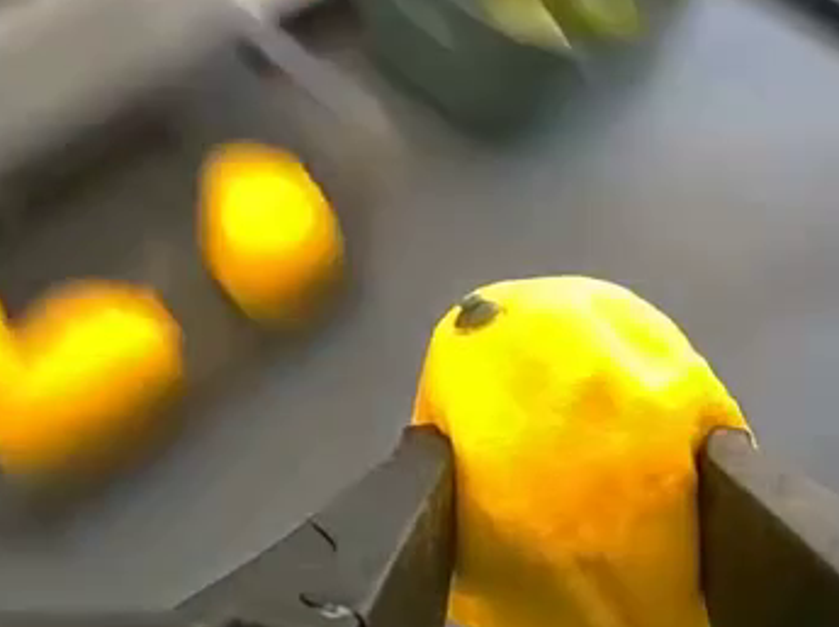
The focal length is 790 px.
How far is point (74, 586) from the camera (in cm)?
25.9
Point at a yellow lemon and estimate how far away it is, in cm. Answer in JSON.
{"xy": [268, 219], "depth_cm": 28.9}
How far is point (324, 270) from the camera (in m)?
0.31
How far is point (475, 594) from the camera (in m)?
0.10
